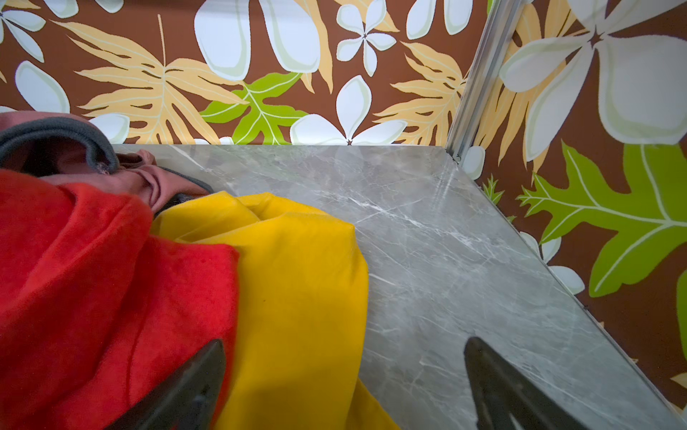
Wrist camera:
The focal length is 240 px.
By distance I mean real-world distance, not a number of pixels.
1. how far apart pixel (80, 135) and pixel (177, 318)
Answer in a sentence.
The distance separating pixel (80, 135) and pixel (177, 318) is roughly 16.9 cm.
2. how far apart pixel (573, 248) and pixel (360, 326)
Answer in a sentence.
The distance separating pixel (573, 248) and pixel (360, 326) is roughly 30.1 cm.
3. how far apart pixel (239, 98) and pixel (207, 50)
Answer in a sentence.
The distance separating pixel (239, 98) and pixel (207, 50) is roughly 7.4 cm.
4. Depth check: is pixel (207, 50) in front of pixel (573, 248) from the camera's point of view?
No.
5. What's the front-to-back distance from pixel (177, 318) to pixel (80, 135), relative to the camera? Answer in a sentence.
Compared with pixel (177, 318), pixel (80, 135) is farther from the lens by 7.4 cm.
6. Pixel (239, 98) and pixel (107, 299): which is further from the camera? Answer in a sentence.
Of pixel (239, 98) and pixel (107, 299), the one sitting further away is pixel (239, 98).
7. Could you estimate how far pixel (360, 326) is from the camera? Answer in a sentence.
In camera coordinates, pixel (360, 326) has a depth of 16.9 cm.
